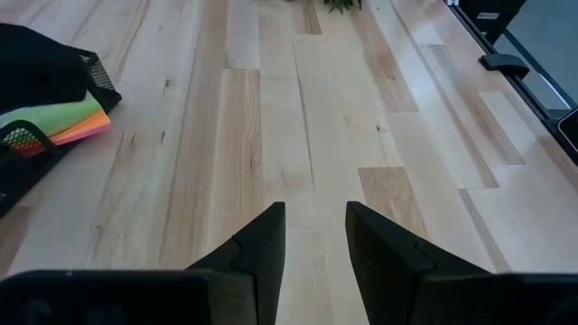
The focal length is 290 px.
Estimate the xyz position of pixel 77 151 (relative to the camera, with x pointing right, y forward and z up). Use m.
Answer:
(-0.192, 0.261, 0.013)

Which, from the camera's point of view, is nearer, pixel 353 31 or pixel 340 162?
pixel 340 162

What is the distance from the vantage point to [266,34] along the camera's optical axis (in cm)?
39.8

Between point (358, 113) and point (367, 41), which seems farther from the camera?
point (367, 41)

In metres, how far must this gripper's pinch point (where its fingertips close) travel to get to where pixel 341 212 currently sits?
0.142

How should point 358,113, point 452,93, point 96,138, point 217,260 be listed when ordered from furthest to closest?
1. point 452,93
2. point 358,113
3. point 96,138
4. point 217,260

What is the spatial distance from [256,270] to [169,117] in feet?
0.885

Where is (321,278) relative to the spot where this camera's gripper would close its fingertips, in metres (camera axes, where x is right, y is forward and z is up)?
(0.013, 0.104, -0.063)

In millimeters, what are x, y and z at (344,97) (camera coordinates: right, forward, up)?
(61, 333, 78)

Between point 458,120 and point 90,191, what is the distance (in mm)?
370

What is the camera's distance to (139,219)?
0.228 meters

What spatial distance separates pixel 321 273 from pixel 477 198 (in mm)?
164

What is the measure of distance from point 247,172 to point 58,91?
0.169m

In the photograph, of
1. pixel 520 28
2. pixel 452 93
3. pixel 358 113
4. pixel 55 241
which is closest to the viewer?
pixel 55 241

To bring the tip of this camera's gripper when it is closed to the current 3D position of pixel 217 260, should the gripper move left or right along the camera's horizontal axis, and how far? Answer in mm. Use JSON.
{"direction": "left", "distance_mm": 26}

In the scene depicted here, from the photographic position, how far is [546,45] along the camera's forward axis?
212.0 centimetres

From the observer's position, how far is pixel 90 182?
244 mm

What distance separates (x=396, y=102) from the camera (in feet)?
1.099

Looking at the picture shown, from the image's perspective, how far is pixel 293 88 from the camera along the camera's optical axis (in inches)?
13.14

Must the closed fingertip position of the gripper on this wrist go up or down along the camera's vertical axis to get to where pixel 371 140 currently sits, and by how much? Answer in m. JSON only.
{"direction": "up", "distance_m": 0.045}

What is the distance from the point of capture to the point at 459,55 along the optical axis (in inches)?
15.93

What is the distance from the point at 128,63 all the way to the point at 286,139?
8.37 inches

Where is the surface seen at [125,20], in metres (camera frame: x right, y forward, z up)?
(-0.222, 0.390, 0.196)

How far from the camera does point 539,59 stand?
2140 millimetres

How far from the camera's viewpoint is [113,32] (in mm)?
373

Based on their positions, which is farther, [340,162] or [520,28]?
[520,28]

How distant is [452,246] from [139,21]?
17.82 inches
